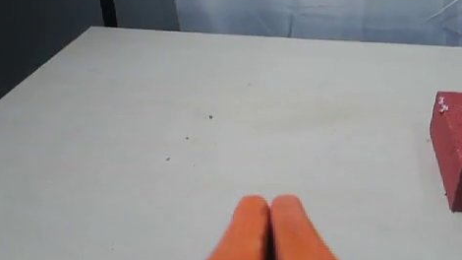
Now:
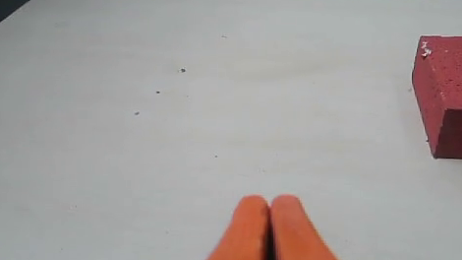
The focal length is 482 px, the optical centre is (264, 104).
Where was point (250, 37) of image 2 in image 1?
[274, 85]
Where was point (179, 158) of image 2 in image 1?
[208, 205]
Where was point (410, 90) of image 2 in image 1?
[428, 140]
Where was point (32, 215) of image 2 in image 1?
[73, 259]
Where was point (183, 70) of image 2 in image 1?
[210, 117]
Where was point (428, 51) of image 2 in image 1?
[445, 107]
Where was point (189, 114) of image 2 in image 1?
[217, 162]
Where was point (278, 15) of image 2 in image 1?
[301, 63]
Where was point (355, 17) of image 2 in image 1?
[374, 66]
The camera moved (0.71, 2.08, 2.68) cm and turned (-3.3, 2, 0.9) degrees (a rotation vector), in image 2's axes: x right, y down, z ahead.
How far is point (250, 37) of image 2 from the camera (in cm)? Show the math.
In image 1: (274, 85)
Lens distortion: small
With the camera's turn undone = (274, 85) rotated by (3.3, -2, -0.9) degrees = (257, 57)
Shift in y = 57 − 37 = 20 px
Pixels from centre = 57 − 104 = -47 px
Depth = (focal length × move down − pixels from centre × move ahead) / shift = (482 × 2.08 − (-47) × 2.68) / 20 = (1002.56 − (-125.96)) / 20 = 1128.52 / 20 = 56.4 cm
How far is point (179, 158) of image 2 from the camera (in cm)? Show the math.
In image 1: (208, 205)
Lens distortion: small
With the camera's turn undone = (208, 205) rotated by (3.3, -2, -0.9) degrees = (193, 178)
Shift in y = 178 − 158 = 20 px
Pixels from centre = 178 − 104 = 74 px
Depth = (focal length × move down − pixels from centre × move ahead) / shift = (482 × 2.08 − 74 × 2.68) / 20 = (1002.56 − 198.32) / 20 = 804.24 / 20 = 40.2 cm
